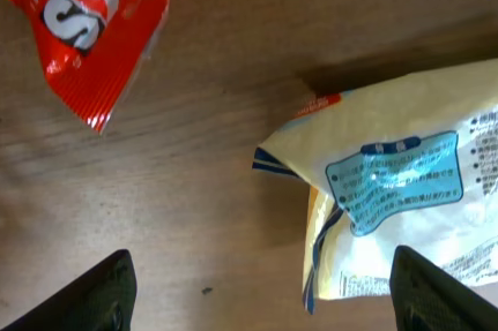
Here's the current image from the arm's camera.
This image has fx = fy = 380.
Prompt: The packet at (463, 163) — depth? (in inches) Roughly is fine. Digits only.
Response: 6

Prompt: Q: lateral offset of the packet at (463, 163) from the end effector's fingertips. (in inches) Roughly is fine. Digits only. Count right as positive.
Response: 3

